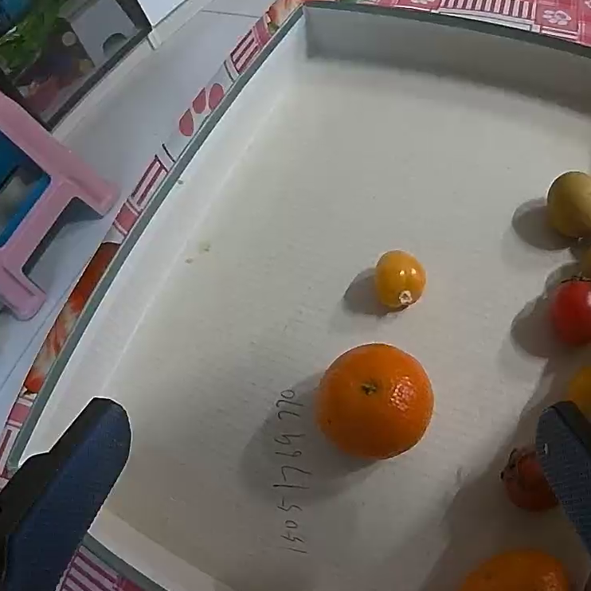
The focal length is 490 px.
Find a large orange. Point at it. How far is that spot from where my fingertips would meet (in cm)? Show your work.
Where the fingertips would meet: at (330, 389), depth ≈ 13.1 cm
Large orange: at (376, 401), depth ≈ 14.8 cm
Ahead = object depth − fingertip depth = 14.8 − 13.1 = 1.7 cm
Right of the fingertips ≈ 1.4 cm
Down from the fingertips ≈ 0.8 cm
Distance = √(ahead² + right² + down²) = √(1.7² + 1.4² + 0.8²) = 2.3 cm
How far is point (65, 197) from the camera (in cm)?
95.3
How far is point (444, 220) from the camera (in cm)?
21.6
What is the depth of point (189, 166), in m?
0.22
